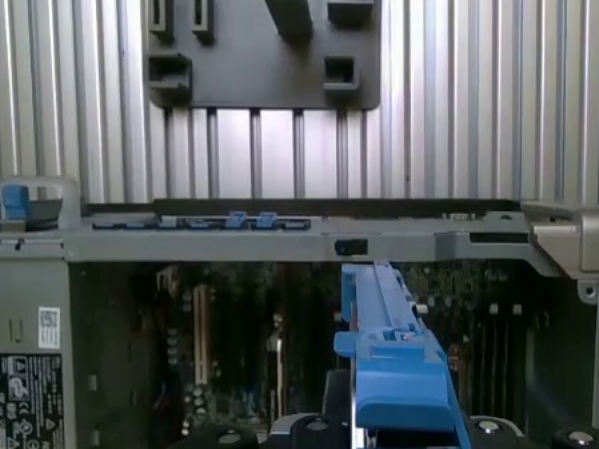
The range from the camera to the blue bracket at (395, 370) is 113mm.
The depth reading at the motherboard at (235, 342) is 482mm.
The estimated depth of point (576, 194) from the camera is 464mm.
